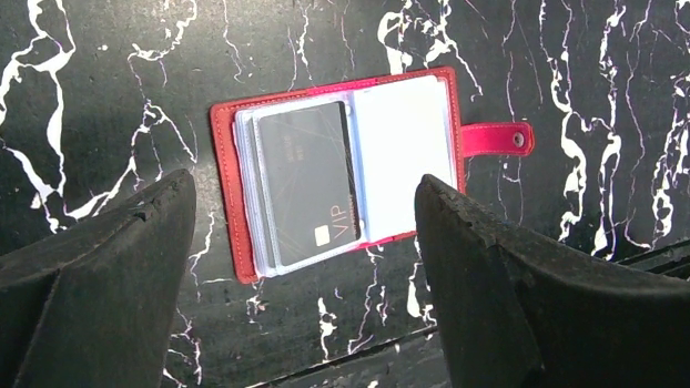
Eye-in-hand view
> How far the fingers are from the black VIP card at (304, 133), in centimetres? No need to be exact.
Distance is 12 centimetres.
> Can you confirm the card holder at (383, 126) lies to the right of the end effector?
Yes
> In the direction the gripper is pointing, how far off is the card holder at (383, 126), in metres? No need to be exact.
Around 0.10 metres forward.
